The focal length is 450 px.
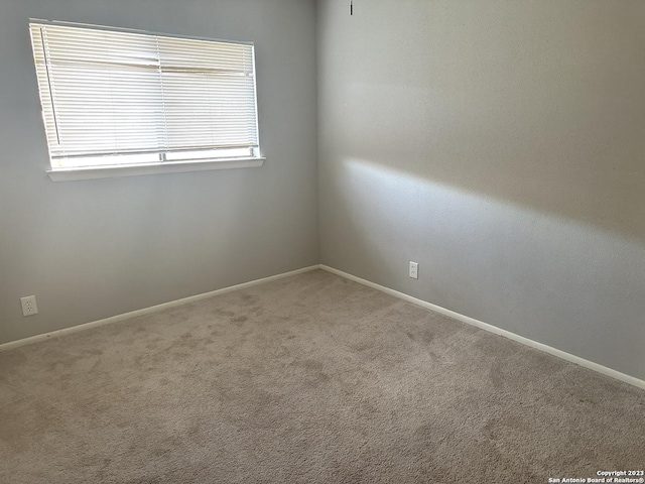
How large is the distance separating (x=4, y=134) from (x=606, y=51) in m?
3.18

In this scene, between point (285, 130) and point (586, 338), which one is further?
point (285, 130)

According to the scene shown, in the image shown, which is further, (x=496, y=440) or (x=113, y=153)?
(x=113, y=153)

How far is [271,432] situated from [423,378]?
33.7 inches

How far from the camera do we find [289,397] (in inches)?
87.3

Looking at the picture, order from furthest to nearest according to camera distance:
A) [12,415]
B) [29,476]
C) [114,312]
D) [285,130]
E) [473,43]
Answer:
[285,130]
[114,312]
[473,43]
[12,415]
[29,476]

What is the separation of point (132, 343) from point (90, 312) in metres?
0.46

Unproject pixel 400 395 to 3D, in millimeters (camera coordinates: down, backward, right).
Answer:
(757, -2217, 385)

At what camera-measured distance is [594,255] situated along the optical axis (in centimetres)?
233

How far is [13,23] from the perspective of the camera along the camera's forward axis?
8.10 feet

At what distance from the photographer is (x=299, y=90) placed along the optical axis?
3688 millimetres

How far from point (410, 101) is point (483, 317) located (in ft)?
4.96

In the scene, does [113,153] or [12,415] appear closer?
[12,415]

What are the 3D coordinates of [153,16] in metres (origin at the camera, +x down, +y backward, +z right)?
(-1.45, -2.90, -1.09)

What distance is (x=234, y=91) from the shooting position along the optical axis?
337cm

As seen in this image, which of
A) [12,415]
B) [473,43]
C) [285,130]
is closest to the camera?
[12,415]

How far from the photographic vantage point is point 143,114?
300 centimetres

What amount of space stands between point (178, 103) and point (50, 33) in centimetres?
82

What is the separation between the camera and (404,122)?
10.2ft

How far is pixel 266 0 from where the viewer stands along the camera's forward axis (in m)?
3.36

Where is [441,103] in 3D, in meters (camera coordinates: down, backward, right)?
(-0.88, -2.87, 0.76)

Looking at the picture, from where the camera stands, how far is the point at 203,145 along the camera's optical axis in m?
3.30

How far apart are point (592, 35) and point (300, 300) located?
2.40 m
